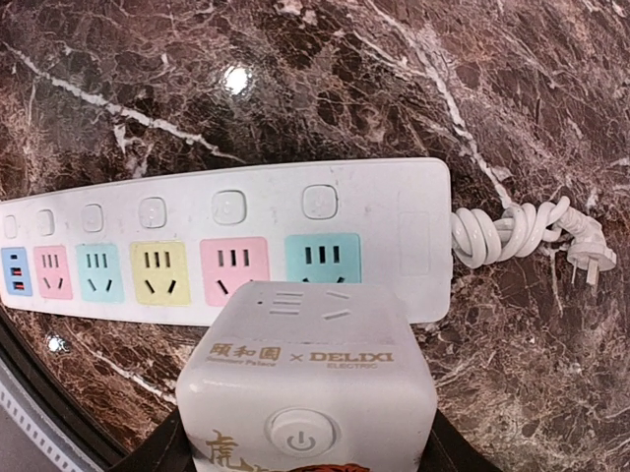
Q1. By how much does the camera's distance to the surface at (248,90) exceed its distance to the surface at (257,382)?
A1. 4.5 inches.

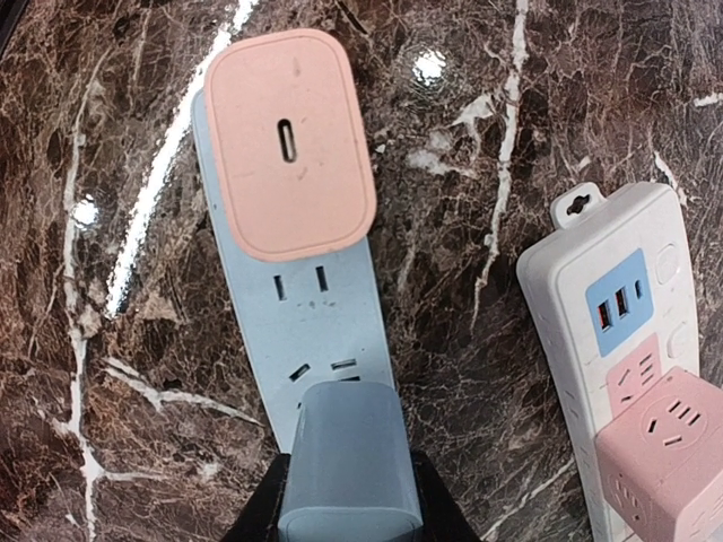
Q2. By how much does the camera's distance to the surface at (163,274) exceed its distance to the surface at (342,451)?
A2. 2.5 inches.

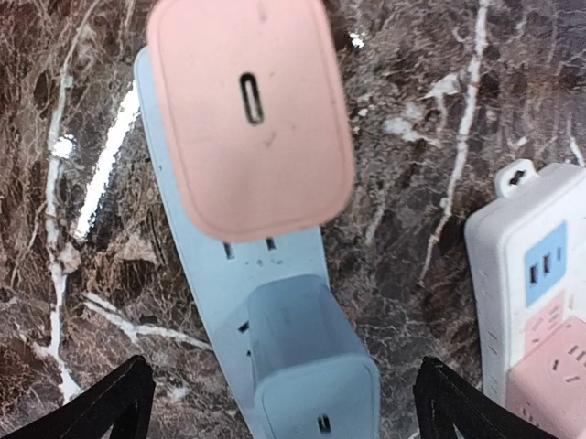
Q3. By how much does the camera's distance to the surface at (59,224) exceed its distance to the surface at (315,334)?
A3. 1.6 inches.

